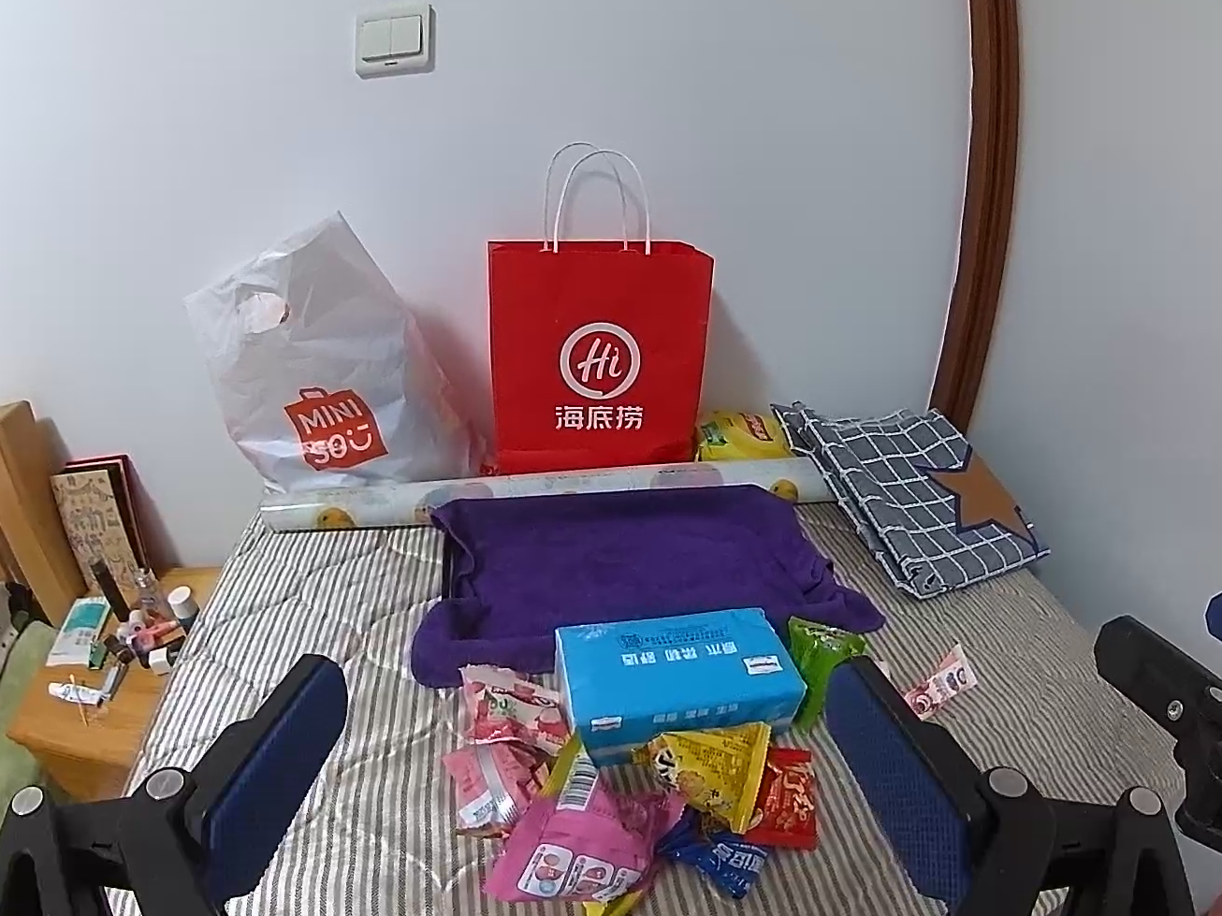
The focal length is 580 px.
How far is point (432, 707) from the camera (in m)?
0.396
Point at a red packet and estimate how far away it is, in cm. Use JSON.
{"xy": [787, 793], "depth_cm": 31.0}
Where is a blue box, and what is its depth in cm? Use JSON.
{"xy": [642, 679], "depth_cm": 35.5}
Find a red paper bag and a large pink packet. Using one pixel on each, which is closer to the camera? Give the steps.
Red paper bag: at (595, 328), depth ≈ 56.2 cm
Large pink packet: at (585, 844), depth ≈ 24.0 cm
Comparison: 24.0 < 56.2
Closer: large pink packet
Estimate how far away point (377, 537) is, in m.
0.567
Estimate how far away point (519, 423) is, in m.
0.611
